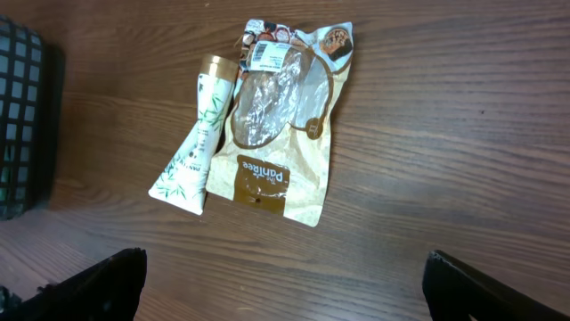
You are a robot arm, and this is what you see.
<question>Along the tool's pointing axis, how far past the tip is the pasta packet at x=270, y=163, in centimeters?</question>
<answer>Close to 24 centimeters.</answer>
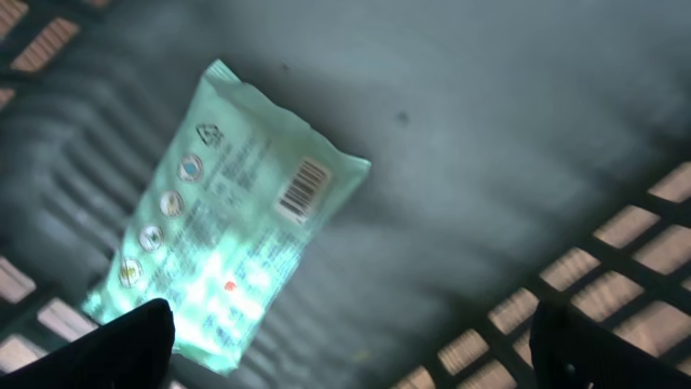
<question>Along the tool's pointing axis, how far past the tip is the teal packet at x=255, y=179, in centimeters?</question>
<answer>Close to 8 centimeters.</answer>
